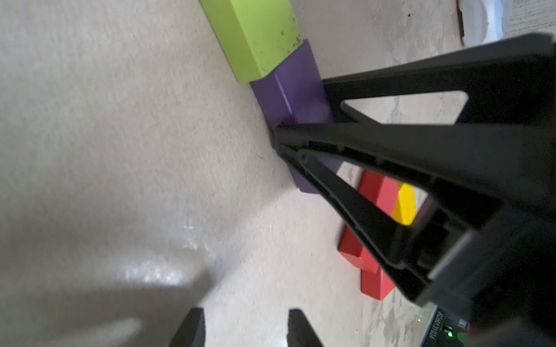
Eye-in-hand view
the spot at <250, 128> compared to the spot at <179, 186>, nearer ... The spot at <179, 186>.
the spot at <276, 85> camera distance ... 107 millimeters.
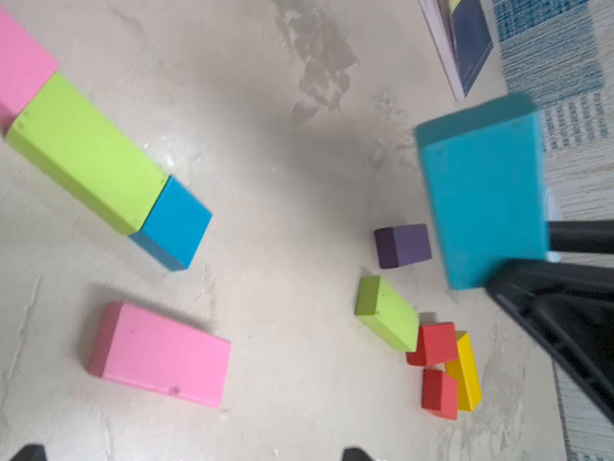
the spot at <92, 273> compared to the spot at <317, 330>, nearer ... The spot at <92, 273>.
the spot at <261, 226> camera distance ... 218 millimeters.
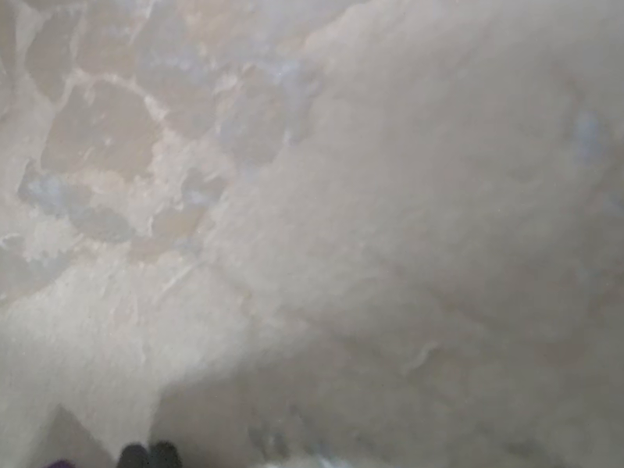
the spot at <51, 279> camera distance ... 107 millimeters.
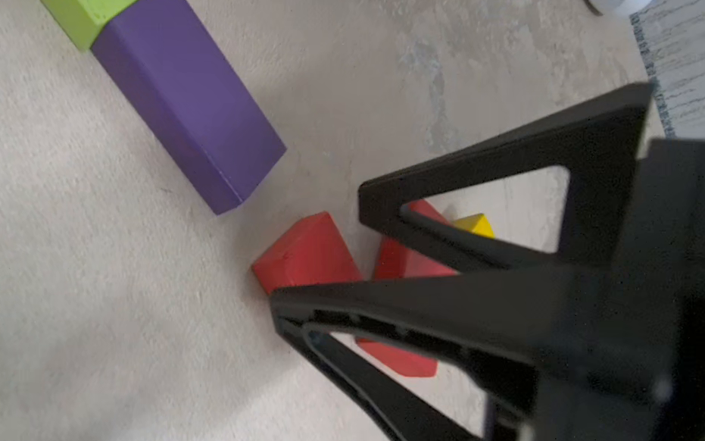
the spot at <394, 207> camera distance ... 190 millimeters.
